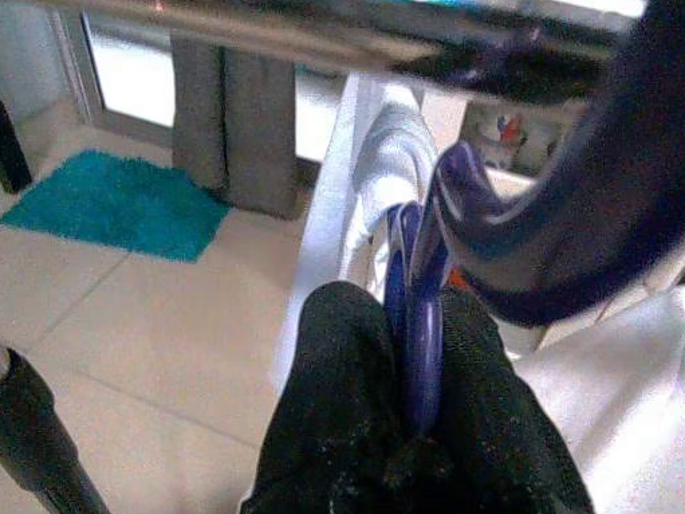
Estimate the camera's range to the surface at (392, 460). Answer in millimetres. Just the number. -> 60
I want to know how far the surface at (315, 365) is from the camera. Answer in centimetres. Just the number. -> 7
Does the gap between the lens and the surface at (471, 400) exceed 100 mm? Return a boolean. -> false
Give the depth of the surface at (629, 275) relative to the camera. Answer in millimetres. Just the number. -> 60
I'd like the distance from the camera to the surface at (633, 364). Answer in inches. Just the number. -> 10
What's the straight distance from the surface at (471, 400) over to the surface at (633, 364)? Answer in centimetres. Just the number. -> 22
